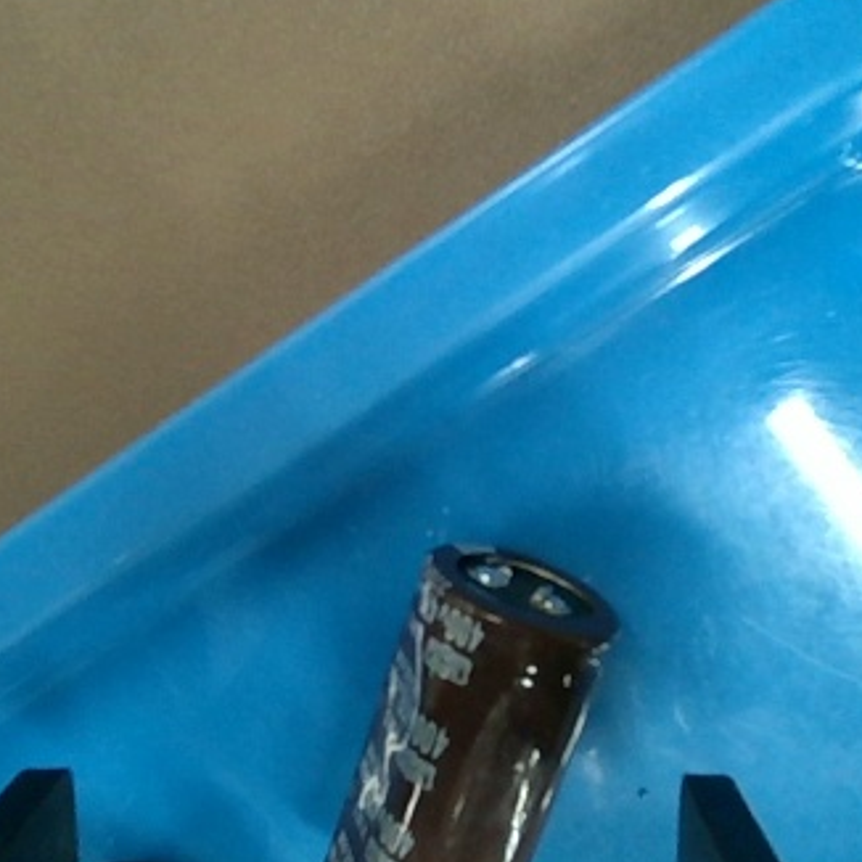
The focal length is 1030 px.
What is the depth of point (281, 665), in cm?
17.1
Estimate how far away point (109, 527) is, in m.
0.137
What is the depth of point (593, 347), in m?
0.156
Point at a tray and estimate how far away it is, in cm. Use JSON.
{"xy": [382, 366], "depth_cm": 13.0}
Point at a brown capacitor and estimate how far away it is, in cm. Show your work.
Position in the image: (466, 770)
Edges: (368, 741), (550, 803)
Size in pixels = √((550 − 368)² + (803 − 741)²) = 192 px
Real size ≈ 2.8 cm
Distance from the camera = focal length × real size / size in pixels = 1030 × 2.8 / 192 = 15.0 cm
